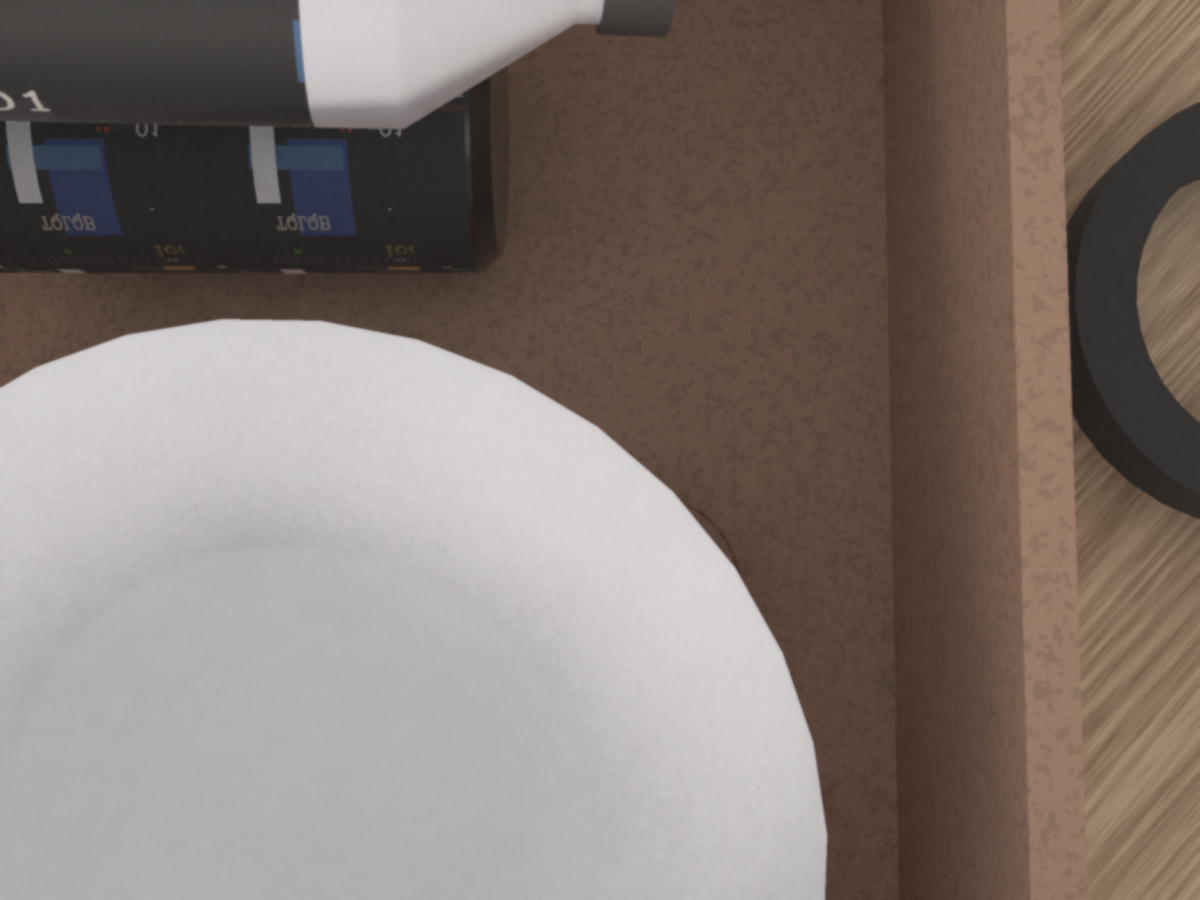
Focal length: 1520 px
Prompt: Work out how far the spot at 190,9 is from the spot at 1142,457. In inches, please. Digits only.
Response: 9.1

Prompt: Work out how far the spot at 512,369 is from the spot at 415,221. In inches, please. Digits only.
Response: 2.4

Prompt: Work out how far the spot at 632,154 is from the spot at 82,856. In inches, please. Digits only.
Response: 8.2

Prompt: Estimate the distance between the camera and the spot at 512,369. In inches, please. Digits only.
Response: 14.7

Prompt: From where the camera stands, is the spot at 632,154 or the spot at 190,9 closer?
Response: spot at 190,9

